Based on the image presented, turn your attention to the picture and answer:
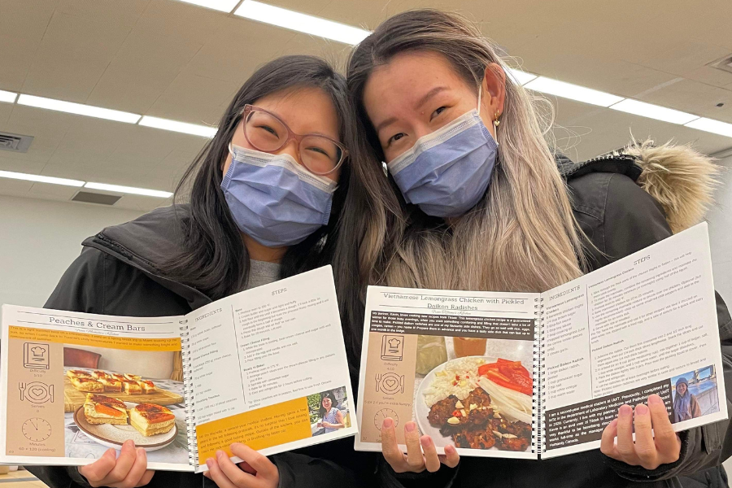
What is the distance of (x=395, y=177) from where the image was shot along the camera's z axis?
157cm

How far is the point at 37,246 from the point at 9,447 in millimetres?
11353

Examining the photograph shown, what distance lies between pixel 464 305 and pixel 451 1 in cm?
411

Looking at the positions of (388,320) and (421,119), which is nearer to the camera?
(388,320)

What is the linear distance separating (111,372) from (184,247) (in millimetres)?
361

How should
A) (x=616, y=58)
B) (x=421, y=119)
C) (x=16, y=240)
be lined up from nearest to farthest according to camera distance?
(x=421, y=119) → (x=616, y=58) → (x=16, y=240)

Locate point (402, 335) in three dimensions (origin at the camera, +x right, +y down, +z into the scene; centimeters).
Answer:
(7, 17, 116)

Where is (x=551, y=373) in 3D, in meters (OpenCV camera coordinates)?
(0.33, 0.23, 1.09)

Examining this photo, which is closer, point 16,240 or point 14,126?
point 14,126

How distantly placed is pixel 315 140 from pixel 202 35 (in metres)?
4.17

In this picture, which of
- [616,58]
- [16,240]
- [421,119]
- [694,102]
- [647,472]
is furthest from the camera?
[16,240]

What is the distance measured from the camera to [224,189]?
5.01 ft

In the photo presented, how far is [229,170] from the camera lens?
1531 mm

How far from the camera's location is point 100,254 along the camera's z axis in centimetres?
136

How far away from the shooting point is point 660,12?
4.90 meters

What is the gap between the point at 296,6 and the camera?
187 inches

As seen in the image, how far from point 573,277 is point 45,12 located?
506 cm

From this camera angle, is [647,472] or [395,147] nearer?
[647,472]

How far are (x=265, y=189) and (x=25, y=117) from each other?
6841 millimetres

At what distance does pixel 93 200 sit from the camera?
36.1 feet

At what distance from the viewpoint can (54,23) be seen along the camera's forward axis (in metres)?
5.04

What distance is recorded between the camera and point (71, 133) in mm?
7562

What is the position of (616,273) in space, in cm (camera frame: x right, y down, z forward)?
(42, 5, 105)
